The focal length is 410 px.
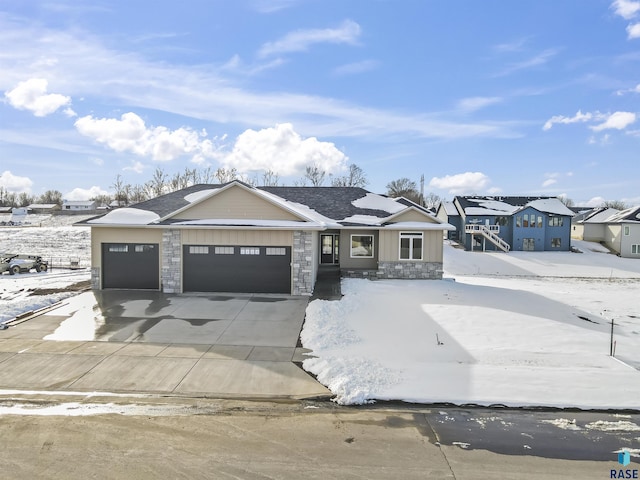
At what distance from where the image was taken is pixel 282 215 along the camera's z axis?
1661 cm

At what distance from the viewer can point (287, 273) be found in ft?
53.9

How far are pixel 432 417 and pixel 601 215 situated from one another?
52100 millimetres

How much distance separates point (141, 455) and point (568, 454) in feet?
19.8

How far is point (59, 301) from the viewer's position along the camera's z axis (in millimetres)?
14828

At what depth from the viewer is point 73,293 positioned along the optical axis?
53.3 ft

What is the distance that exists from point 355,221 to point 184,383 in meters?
13.5

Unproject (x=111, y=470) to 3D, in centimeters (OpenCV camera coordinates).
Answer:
(-272, 301, 532)

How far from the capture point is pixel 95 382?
822cm

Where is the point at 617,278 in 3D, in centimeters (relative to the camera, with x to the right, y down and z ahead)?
(2027, 262, 2775)

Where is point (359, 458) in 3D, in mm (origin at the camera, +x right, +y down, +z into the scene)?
(549, 3037, 5660)

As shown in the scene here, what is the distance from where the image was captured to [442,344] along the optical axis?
10633 millimetres

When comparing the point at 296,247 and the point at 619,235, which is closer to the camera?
the point at 296,247

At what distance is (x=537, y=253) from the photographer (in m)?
40.2

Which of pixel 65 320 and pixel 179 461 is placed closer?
pixel 179 461

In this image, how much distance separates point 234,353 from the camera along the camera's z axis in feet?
32.9

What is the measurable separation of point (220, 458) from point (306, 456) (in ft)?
3.89

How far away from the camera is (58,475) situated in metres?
5.21

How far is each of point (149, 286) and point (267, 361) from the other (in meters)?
9.79

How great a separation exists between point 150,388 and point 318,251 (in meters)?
14.1

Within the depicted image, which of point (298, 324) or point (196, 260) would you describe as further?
point (196, 260)

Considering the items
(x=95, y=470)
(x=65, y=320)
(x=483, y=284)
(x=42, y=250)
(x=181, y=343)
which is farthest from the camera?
(x=42, y=250)

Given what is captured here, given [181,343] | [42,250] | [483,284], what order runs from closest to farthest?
[181,343], [483,284], [42,250]
